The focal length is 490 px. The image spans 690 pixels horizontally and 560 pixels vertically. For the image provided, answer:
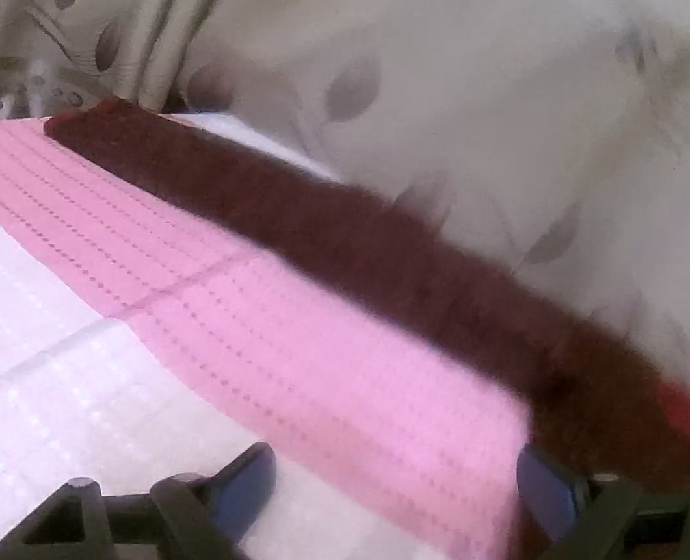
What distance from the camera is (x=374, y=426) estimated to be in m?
0.198

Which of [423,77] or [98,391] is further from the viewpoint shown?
[423,77]

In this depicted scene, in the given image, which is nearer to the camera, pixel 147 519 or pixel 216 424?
pixel 147 519

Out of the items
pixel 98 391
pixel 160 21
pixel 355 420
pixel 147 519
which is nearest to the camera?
pixel 147 519

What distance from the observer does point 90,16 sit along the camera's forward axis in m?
0.523

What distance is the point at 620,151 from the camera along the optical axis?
0.405 meters

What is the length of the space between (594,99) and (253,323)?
0.383 meters

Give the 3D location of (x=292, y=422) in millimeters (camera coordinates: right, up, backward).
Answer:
(-20, -53, -179)

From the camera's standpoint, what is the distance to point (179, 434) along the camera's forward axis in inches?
5.86

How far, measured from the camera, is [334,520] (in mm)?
151

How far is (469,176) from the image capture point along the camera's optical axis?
1.550 ft

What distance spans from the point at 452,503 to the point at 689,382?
0.430 meters

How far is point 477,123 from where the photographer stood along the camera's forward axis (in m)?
0.455

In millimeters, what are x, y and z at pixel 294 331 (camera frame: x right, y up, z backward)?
(-23, -23, -224)

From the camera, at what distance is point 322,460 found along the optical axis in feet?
0.560

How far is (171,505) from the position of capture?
0.270 ft

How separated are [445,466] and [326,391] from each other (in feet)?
0.196

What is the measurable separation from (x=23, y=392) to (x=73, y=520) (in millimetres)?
67

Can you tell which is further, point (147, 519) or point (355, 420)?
point (355, 420)

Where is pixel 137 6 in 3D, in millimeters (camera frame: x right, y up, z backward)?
(-251, 325, -476)

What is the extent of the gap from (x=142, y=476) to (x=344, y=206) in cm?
21.4

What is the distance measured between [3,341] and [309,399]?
121 millimetres

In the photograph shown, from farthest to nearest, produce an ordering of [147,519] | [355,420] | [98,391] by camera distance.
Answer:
[355,420] > [98,391] > [147,519]
